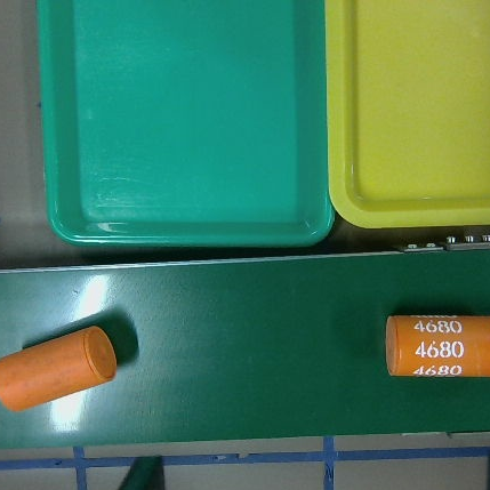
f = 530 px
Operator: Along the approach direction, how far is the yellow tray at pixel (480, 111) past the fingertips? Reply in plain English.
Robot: The forward distance from the fingertips along the gripper's pointing direction to the yellow tray at pixel (480, 111) is 13.0 inches.
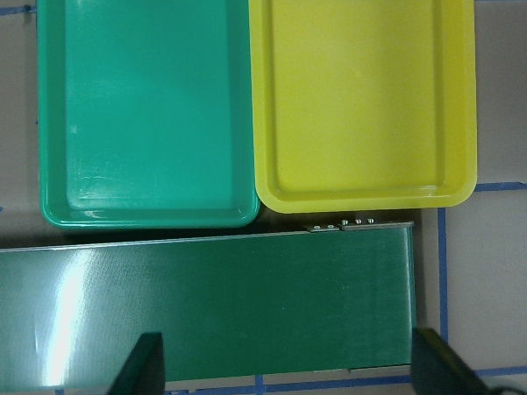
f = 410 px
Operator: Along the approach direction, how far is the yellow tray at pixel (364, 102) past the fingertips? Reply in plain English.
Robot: The forward distance from the fingertips along the gripper's pointing direction to the yellow tray at pixel (364, 102) is 14.1 inches.
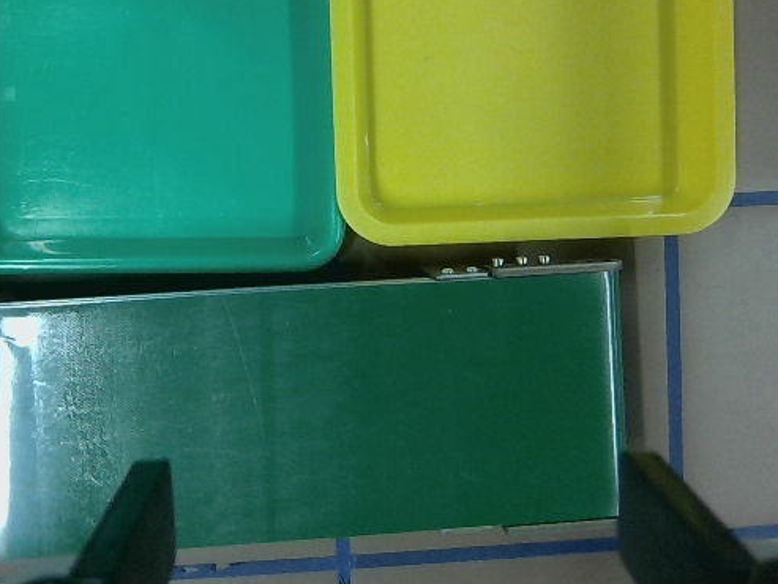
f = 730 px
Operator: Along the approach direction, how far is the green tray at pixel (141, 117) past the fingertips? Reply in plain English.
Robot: The forward distance from the fingertips along the gripper's pointing direction to the green tray at pixel (141, 117) is 13.5 inches.
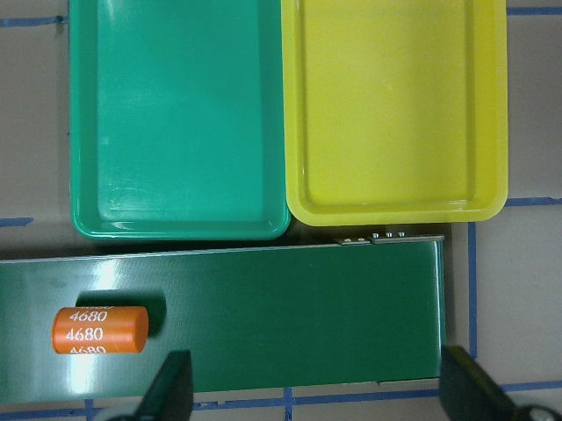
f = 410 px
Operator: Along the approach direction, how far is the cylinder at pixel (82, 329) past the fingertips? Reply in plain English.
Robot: The forward distance from the fingertips along the gripper's pointing direction to the cylinder at pixel (82, 329) is 9.5 inches.
